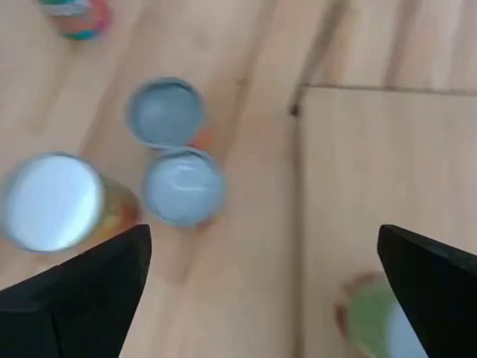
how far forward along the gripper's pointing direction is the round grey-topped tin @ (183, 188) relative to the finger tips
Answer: About 5.8 in along the axis.
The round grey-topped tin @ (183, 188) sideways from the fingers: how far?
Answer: 2.2 in to the left, more or less.
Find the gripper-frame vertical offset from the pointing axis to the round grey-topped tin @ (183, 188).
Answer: It's 1.7 in down.
